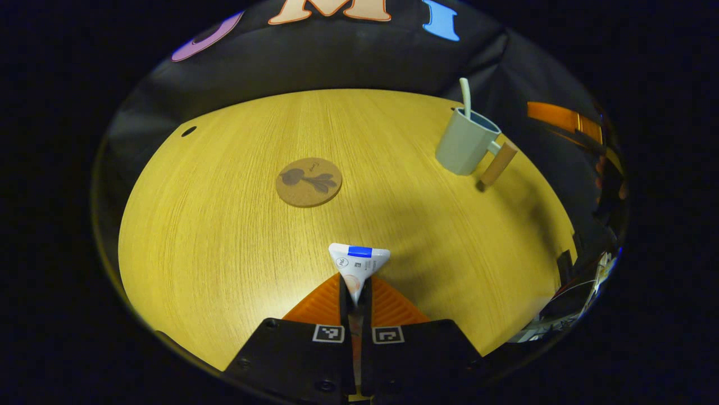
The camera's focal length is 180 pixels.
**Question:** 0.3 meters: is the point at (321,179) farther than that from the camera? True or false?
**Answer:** false

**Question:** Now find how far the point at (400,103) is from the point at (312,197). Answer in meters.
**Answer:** Close to 0.422 meters.

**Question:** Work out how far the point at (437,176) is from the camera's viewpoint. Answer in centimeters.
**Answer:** It's 24.7 centimeters away.

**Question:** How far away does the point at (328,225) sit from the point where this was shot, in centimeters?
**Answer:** The point at (328,225) sits about 19.0 centimeters away.

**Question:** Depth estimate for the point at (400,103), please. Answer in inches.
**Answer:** Approximately 16.8 inches.

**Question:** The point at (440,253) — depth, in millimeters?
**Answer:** 181 millimeters or so.

